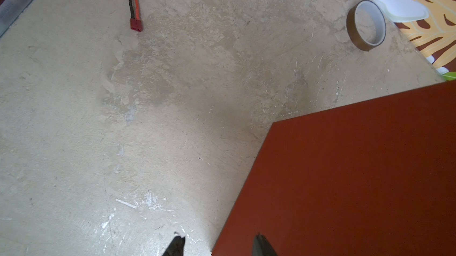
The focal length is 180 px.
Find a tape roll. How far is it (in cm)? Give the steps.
Pixel: (365, 5)
Edges: (355, 6), (377, 45)
Apparent size = sqrt((377 - 355)^2 + (45 - 6)^2) = 45 px
Real size ≈ 8.6 cm
Depth = focal length * real size / apparent size = 180 * 8.6 / 45 = 34.4 cm
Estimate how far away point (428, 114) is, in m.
0.108
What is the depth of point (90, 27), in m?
0.227
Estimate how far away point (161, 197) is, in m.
0.241
